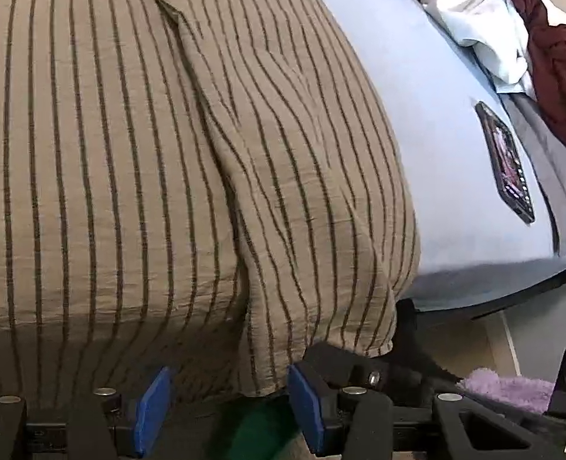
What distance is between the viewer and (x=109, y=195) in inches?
6.61

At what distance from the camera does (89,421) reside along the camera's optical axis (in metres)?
0.075

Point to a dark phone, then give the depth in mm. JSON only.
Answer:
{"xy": [507, 162], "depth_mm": 476}

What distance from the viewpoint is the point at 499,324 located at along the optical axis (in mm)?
1074

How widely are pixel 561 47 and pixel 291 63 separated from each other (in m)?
0.579

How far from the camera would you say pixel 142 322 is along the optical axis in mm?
173

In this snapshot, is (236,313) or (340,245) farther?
(340,245)

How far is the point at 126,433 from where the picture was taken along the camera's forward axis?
78mm

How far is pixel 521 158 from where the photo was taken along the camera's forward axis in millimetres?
537

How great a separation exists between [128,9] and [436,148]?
0.936ft

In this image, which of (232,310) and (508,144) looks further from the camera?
(508,144)

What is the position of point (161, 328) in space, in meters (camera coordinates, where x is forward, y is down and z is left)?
(0.181, 0.043, 0.052)

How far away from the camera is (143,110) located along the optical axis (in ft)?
0.631

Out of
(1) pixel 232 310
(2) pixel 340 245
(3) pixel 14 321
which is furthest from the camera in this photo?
(2) pixel 340 245

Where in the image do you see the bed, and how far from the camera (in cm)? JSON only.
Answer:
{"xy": [434, 158], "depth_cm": 36.9}

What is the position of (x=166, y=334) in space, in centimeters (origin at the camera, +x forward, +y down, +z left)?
(18.7, 4.7, 5.2)

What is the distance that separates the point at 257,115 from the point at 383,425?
0.188 m

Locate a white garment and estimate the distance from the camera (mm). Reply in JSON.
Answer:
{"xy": [481, 23], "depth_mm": 540}

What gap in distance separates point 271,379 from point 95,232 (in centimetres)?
11.9

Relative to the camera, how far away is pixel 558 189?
538mm
